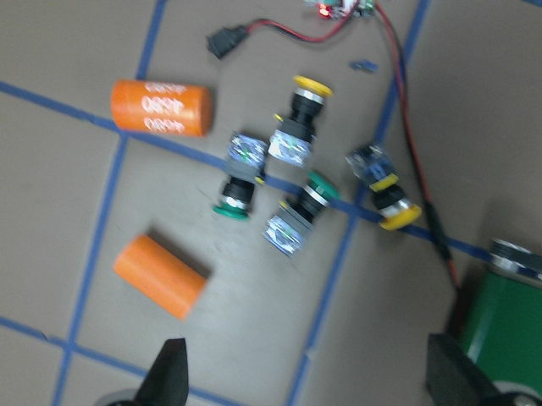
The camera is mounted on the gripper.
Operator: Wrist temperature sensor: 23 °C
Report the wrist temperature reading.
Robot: The wrist temperature is 23 °C.
Operator: The yellow caps @ (312, 85) — depth? No need to be exact.
Robot: 37cm
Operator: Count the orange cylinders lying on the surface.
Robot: Two.
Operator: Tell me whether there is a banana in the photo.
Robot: No, there is no banana in the photo.
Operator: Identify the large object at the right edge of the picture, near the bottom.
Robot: It is a green cylinder with a metal terminal on top, which looks like a large battery.
